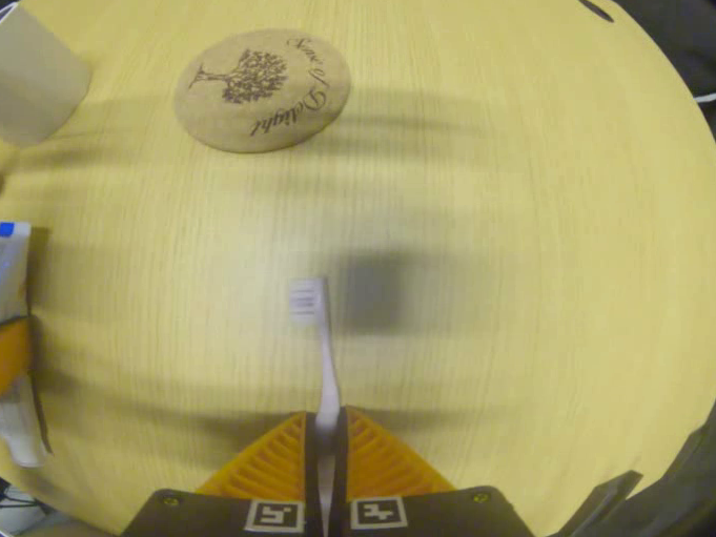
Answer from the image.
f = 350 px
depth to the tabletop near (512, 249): 162 millimetres
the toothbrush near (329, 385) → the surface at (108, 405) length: 134 millimetres
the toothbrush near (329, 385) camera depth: 154 millimetres
